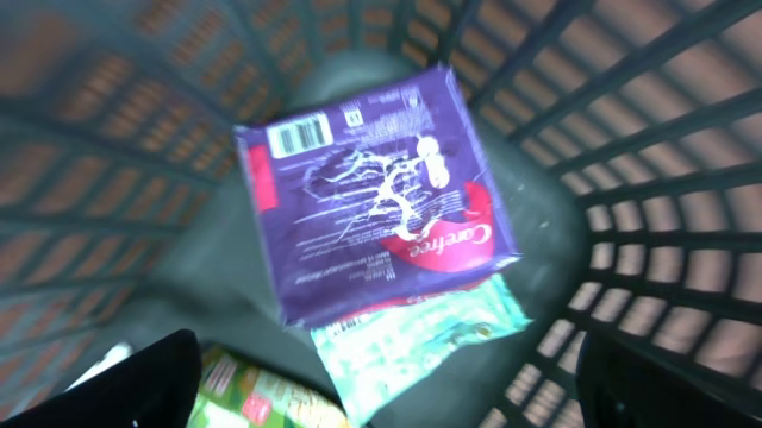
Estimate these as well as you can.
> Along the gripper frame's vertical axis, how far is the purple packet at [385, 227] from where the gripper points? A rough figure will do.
It's 3 cm down in the gripper's frame.
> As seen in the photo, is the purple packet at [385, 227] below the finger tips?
No.
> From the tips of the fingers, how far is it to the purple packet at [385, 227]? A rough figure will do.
About 12 cm from the purple packet at [385, 227].
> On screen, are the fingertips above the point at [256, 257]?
No.
